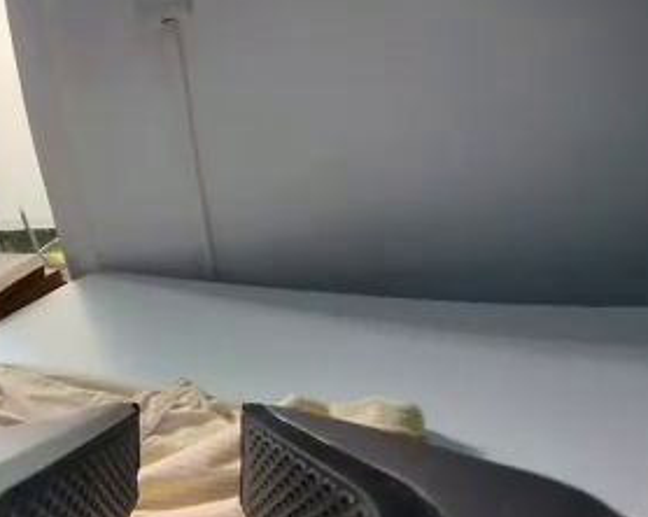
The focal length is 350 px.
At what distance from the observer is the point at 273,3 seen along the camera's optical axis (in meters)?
0.457

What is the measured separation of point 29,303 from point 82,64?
0.517 m

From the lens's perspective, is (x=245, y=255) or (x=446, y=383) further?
(x=245, y=255)

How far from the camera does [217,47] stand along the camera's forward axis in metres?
0.487

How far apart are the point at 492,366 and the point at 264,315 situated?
0.294 metres

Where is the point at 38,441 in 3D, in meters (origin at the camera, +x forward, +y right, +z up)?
(0.058, -0.061, -0.045)

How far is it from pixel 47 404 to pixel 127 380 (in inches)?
3.82

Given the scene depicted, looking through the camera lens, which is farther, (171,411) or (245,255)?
(245,255)

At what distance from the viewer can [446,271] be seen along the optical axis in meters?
0.589

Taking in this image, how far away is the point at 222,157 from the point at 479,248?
435 millimetres

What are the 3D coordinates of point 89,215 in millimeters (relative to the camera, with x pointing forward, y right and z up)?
(620, -484, 89)

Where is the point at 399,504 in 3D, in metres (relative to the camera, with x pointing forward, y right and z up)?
(0.065, 0.018, -0.048)

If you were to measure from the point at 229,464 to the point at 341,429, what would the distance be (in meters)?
0.195

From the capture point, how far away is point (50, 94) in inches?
20.09

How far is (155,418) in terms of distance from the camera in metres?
0.280

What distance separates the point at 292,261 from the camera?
2.008 feet

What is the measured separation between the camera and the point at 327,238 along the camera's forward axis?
0.589m

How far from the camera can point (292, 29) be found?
1.547ft

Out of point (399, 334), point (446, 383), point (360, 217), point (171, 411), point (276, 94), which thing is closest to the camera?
point (171, 411)

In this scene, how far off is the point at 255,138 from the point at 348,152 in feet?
0.485

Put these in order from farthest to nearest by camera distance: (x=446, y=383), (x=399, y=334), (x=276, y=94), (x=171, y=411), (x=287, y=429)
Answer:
(x=276, y=94), (x=399, y=334), (x=446, y=383), (x=171, y=411), (x=287, y=429)

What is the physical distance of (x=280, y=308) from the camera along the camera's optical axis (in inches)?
20.31

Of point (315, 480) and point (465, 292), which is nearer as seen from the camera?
point (315, 480)
